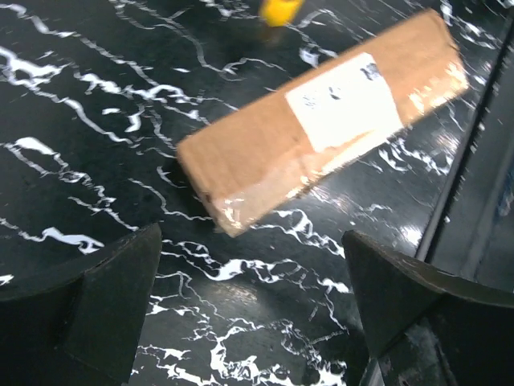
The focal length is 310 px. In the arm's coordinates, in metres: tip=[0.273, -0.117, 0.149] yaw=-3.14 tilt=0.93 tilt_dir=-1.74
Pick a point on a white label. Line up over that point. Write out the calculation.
White label: pixel (344, 100)
Where the gripper would land: (234, 228)
Offset right in the image ≈ 0.078 m
Offset up in the image ≈ 0.093 m
Image right, in the arm's axes = (cos(yaw), sin(yaw)) = (cos(-3.14), sin(-3.14)) = (-1.000, -0.002)
Image up, in the arm's axes = (-sin(yaw), cos(yaw)) = (0.002, -1.000)
Move = offset right × image right + offset up × image up = 0.078 × (-1.000, -0.002) + 0.093 × (0.002, -1.000) = (-0.078, -0.093) m
Goal = tip + move = (0.273, -0.117) + (-0.078, -0.093) = (0.195, -0.210) m
Length of the move = √((-0.078)² + (-0.093)²) = 0.121 m
Lined up before moving (within 0.02 m)? 0.121 ≥ 0.02, so no
